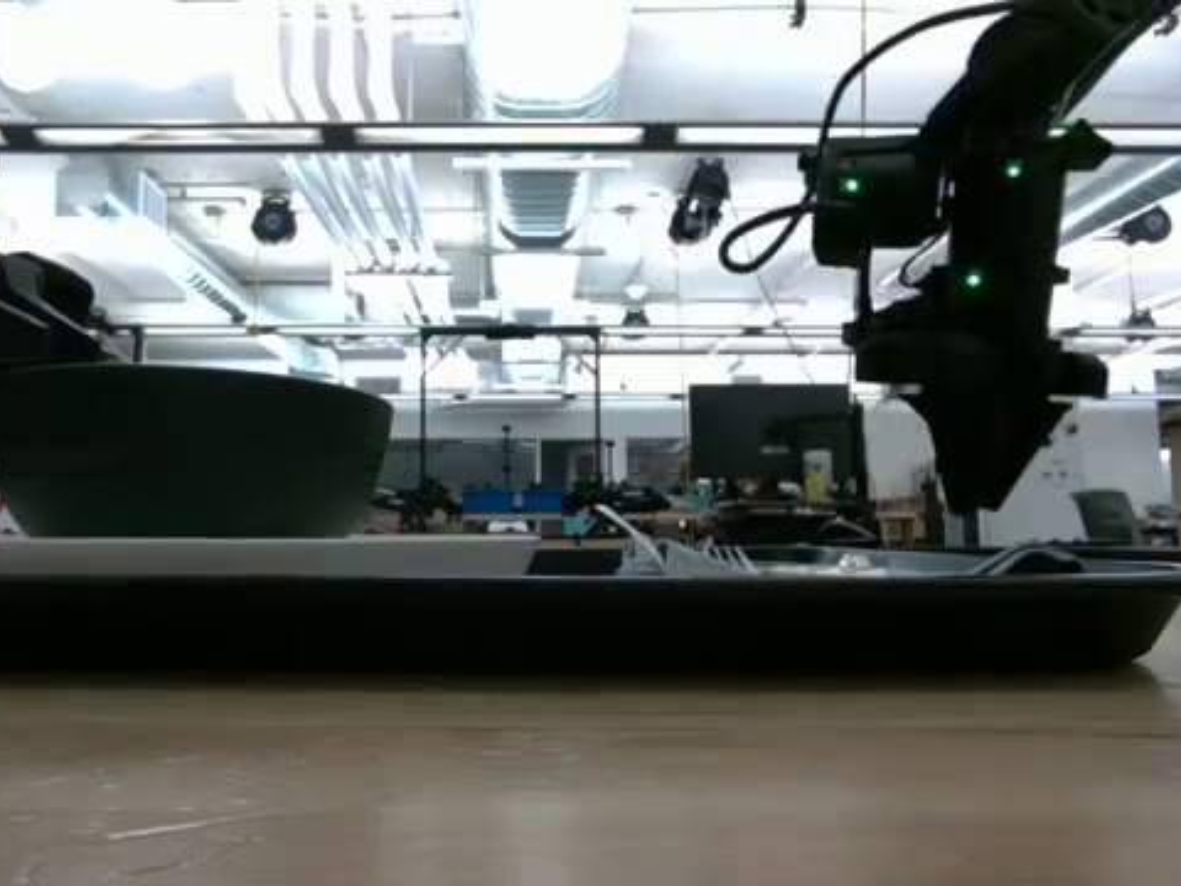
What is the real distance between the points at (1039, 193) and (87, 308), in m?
0.524
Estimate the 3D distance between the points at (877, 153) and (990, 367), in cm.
15.8
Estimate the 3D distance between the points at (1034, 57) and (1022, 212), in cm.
8.1
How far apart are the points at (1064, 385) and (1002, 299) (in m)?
0.118
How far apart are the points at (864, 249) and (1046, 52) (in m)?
0.131
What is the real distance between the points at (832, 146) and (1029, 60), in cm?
10.7
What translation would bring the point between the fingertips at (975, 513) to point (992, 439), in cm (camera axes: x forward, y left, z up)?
-4.0, 1.3, 4.4
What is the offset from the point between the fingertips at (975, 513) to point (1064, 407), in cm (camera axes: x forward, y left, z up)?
-1.3, -4.4, 6.3
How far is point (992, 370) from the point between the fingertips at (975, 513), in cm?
10.6
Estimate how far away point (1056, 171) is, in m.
0.439
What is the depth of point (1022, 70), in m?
0.434
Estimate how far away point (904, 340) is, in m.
0.421
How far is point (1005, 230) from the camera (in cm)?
44.2
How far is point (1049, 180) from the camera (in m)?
0.438
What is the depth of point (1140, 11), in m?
0.431
